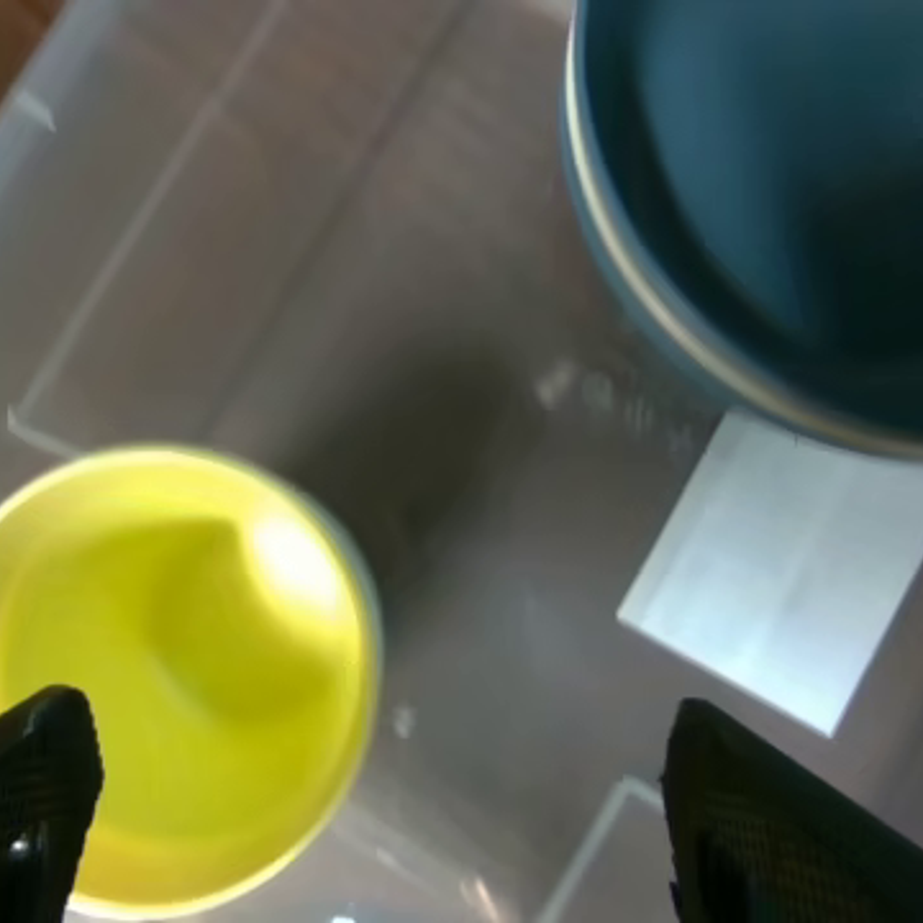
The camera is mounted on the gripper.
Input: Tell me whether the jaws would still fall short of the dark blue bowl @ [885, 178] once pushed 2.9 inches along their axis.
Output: Yep
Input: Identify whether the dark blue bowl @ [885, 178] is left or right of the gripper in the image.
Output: Right
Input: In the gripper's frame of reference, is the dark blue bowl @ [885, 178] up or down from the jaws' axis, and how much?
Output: Up: 1.8 inches
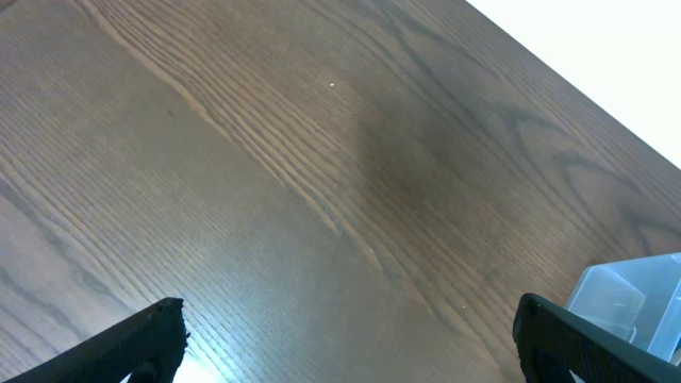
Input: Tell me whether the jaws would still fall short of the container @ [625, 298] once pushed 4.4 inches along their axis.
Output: Yep
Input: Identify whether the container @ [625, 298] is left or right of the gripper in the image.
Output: Right
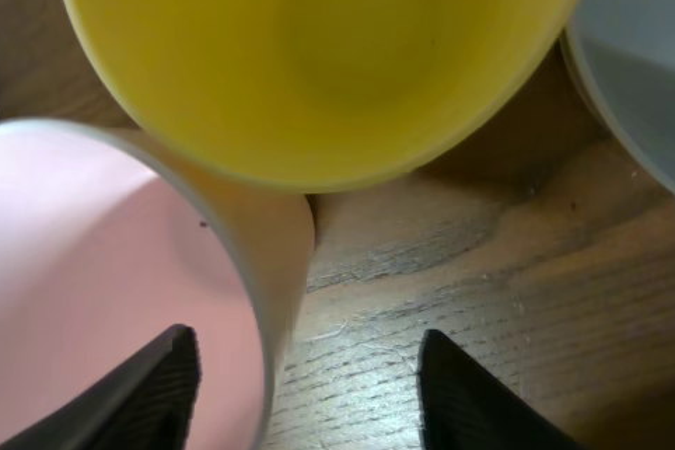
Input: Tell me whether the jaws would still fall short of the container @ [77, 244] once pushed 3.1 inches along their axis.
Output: Nope
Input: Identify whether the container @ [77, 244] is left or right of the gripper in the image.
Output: Left
